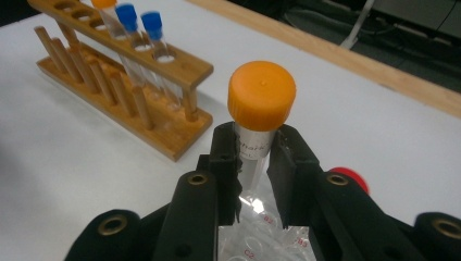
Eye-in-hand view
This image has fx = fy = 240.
- Would you mind estimating how wide the orange cap @ (261,84) is? (Unit: cm)
- I'd say 1.7 cm.
- Which one is closer up, the orange cap @ (261,84) or the wooden rack @ (82,69)?
- The orange cap, by the look of it.
- How far from the orange cap @ (261,84) is the wooden rack @ (82,69)? (Unit: cm)
- The distance is about 26.1 cm.
